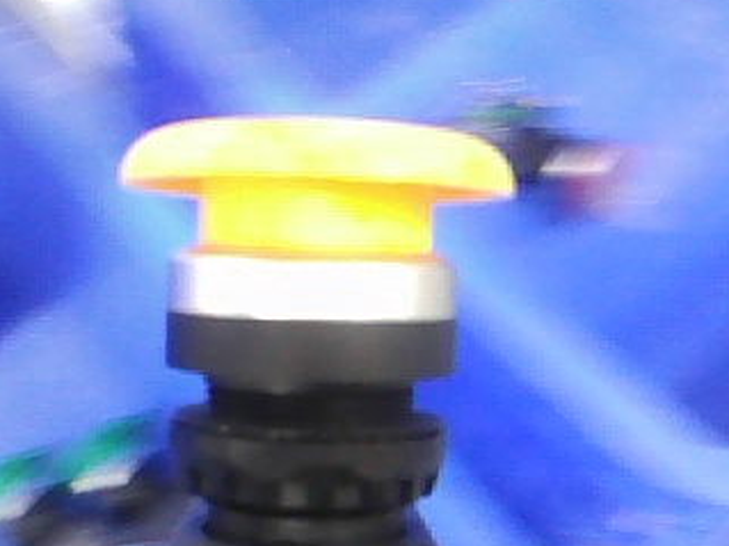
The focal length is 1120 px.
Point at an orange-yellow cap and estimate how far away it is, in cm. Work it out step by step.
Position in the image: (286, 188)
Endpoints: (123, 181), (510, 193)
Size in the image = √((510 - 123)² + (193 - 181)²) = 387 px
Real size ≈ 3.8 cm
Distance from the camera = focal length × real size / size in the image = 1120 × 3.8 / 387 = 11.0 cm
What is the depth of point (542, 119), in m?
0.53
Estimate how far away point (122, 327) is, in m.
0.39
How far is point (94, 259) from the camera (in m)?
0.36
